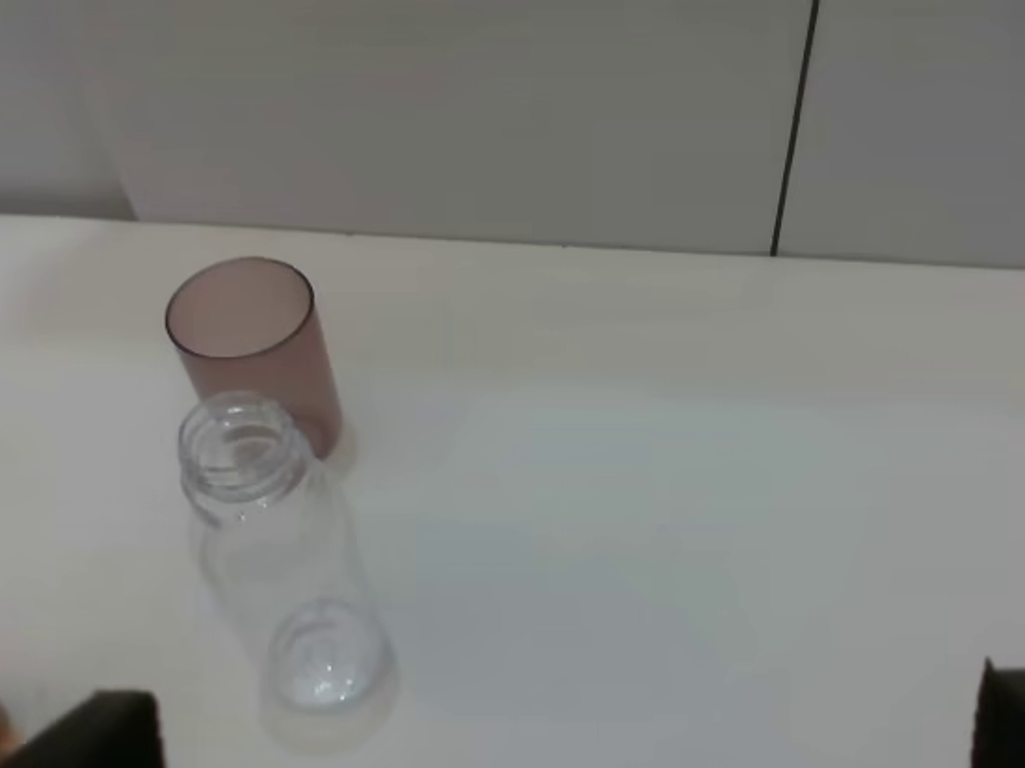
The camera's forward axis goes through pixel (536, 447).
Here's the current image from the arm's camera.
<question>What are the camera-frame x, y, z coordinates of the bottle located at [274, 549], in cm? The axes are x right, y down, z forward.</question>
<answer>[-9.5, 3.7, 41.1]</answer>
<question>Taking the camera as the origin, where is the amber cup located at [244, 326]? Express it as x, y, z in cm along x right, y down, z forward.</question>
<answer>[-13.9, -5.8, 54.3]</answer>
